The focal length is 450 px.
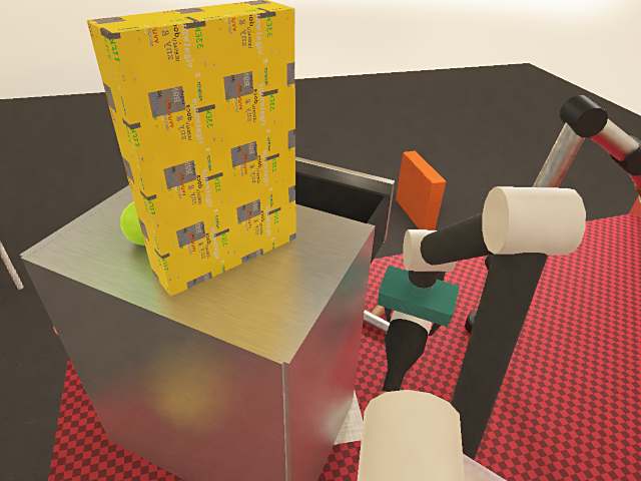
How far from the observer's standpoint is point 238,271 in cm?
58.5

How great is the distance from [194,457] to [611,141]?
88.8 cm

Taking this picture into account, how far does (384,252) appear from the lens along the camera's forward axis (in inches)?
110.22

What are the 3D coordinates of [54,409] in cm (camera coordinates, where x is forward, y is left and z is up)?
(190.3, 111.4, -70.7)

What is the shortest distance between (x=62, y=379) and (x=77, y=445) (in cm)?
136.7

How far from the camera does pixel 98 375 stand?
707 mm

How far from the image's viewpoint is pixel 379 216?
78.2 centimetres

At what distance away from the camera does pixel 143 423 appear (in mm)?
741

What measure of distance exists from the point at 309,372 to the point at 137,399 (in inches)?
12.14

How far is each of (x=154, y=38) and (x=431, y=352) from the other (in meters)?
0.893

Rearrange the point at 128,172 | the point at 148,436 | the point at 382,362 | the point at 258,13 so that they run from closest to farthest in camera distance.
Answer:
the point at 258,13 → the point at 128,172 → the point at 148,436 → the point at 382,362

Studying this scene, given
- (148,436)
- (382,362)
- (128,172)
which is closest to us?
(128,172)

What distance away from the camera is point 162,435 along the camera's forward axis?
0.735 meters

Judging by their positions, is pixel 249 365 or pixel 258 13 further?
pixel 249 365

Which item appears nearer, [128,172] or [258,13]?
[258,13]

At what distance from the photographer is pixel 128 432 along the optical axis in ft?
2.615

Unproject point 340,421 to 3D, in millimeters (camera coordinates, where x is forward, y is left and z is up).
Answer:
(869, -37, -346)

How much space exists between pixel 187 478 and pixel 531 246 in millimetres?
719

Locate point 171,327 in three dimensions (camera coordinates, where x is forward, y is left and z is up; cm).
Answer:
(52.6, 17.2, -10.0)

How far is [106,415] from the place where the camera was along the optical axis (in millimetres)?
796

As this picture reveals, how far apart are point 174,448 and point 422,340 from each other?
464 millimetres

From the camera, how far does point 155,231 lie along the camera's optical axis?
0.485 metres
